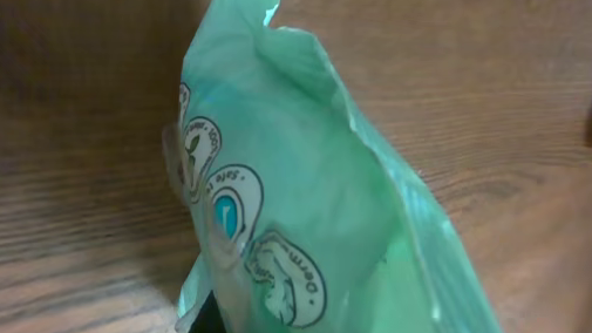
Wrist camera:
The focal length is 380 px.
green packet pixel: 308,212
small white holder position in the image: can't see any small white holder
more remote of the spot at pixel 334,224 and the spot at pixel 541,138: spot at pixel 541,138
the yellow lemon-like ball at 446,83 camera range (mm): not in frame
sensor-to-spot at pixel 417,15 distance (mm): 147
